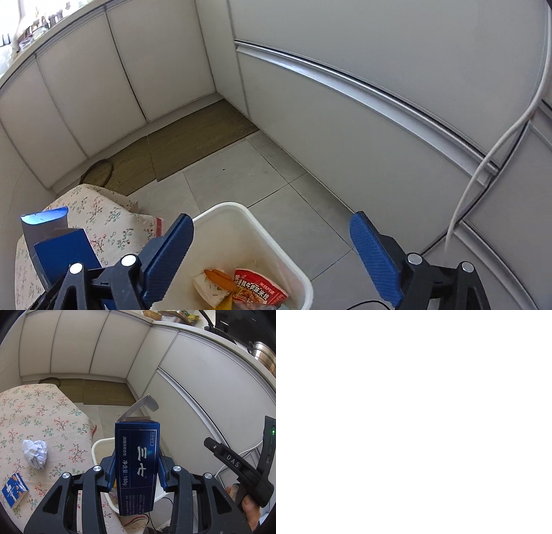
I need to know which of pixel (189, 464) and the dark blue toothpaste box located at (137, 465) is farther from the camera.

Pixel (189, 464)

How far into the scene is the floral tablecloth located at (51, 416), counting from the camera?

0.27 m

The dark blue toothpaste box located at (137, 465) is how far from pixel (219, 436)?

0.45 m

